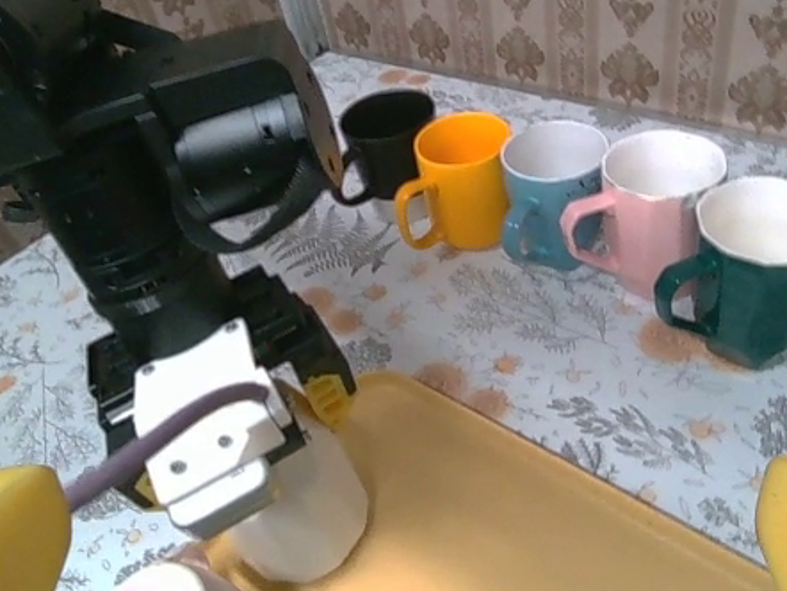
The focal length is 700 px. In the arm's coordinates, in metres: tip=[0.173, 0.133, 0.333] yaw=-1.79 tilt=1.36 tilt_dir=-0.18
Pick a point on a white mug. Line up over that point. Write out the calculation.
White mug: pixel (307, 520)
Going straight down, the gripper lands: below the image
Gap right in the image ≈ -0.101 m
Gap up in the image ≈ 0.149 m
Image right, in the arm's axes = (cos(yaw), sin(yaw)) = (cos(-1.79), sin(-1.79)) = (-0.217, -0.976)
Image up, in the arm's axes = (-sin(yaw), cos(yaw)) = (0.976, -0.217)
Move = gap right × image right + gap up × image up = -0.101 × (-0.217, -0.976) + 0.149 × (0.976, -0.217) = (0.167, 0.066) m
Target = tip + move = (0.173, 0.133) + (0.167, 0.066) = (0.340, 0.199) m
Distance to move = √(0.167² + 0.066²) = 0.180 m
Already lined up (within 0.02 m)? 0.180 ≥ 0.02, so no
